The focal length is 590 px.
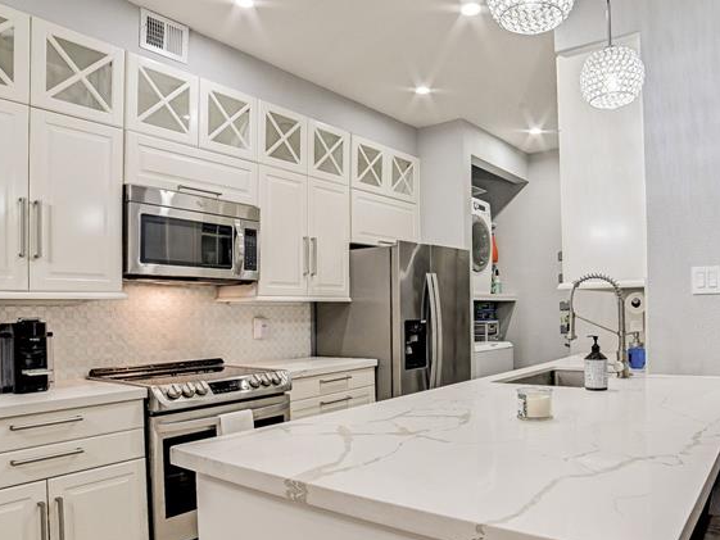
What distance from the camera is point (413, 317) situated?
3965 mm

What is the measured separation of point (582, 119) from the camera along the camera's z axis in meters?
2.87

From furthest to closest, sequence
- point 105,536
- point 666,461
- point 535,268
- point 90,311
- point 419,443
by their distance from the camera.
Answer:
point 535,268, point 90,311, point 105,536, point 419,443, point 666,461

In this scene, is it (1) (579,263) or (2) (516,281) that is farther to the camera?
(2) (516,281)

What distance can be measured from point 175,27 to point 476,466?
9.80 feet

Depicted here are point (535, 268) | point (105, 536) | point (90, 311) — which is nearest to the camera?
point (105, 536)

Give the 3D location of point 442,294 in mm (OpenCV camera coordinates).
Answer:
(612, 184, 4234)

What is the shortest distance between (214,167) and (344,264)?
1136mm

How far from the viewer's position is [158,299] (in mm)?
3356

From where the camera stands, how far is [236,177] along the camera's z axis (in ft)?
11.3

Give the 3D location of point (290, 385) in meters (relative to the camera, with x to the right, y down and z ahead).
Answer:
(-0.37, 0.64, 3.22)

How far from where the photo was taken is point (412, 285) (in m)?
3.98

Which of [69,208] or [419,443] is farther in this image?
[69,208]

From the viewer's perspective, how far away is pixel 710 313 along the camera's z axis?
2420 mm

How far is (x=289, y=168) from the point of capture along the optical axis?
375cm

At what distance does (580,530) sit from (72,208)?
8.50ft

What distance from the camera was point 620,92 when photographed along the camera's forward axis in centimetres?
213

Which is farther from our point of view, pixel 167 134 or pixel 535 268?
pixel 535 268

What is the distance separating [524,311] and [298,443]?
4.58 meters

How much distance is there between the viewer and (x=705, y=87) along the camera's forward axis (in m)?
2.49

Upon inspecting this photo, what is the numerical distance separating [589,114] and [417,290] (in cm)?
165

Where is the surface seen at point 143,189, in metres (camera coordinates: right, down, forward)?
(-1.02, -0.38, 2.93)

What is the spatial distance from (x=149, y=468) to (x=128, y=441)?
0.16 meters
